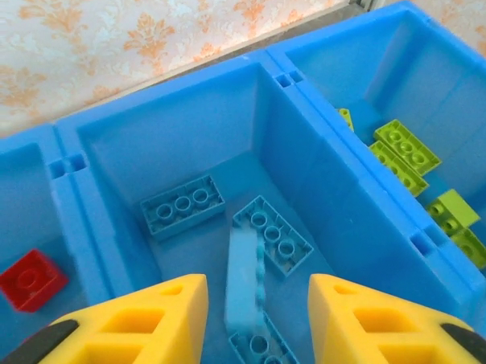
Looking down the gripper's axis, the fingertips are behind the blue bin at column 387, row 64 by 10.5 in.
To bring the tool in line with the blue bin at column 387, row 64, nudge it right.
